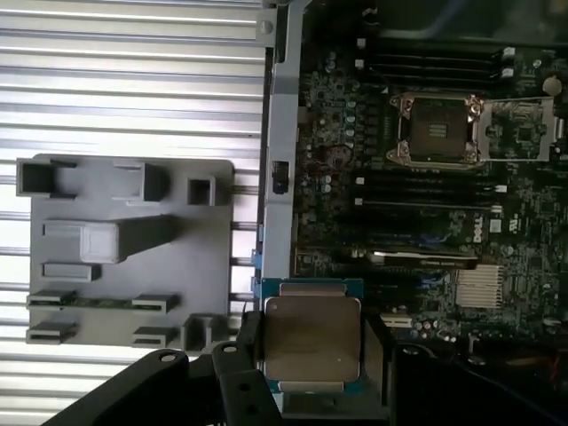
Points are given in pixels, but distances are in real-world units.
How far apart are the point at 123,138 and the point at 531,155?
0.435 meters

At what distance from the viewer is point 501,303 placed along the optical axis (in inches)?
14.41

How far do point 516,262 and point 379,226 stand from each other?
0.153 metres

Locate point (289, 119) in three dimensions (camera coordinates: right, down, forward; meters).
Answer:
(0.003, -0.059, 0.210)

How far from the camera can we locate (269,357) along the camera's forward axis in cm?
15.6

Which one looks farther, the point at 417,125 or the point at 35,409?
the point at 35,409

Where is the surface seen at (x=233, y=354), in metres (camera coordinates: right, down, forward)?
(-0.016, 0.044, 0.112)

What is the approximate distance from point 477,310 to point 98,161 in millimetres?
436

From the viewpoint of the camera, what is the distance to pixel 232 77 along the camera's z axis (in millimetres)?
378

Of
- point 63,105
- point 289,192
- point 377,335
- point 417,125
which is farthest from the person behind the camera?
point 63,105

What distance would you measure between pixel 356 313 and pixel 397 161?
24.2 centimetres

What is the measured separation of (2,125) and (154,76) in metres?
0.178

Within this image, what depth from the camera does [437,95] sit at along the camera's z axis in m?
0.358

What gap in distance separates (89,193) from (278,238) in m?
0.268

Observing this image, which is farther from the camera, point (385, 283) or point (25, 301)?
point (25, 301)

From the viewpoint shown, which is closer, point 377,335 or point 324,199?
point 377,335

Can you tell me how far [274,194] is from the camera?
212 mm

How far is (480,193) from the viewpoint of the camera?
0.362m

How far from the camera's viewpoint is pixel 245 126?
380 mm

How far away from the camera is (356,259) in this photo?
364mm

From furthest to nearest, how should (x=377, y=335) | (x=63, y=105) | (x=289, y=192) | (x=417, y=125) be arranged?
(x=63, y=105), (x=417, y=125), (x=289, y=192), (x=377, y=335)

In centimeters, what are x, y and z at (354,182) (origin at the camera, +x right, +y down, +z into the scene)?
(7.1, -3.5, 35.6)

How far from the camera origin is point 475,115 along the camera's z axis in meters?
0.355
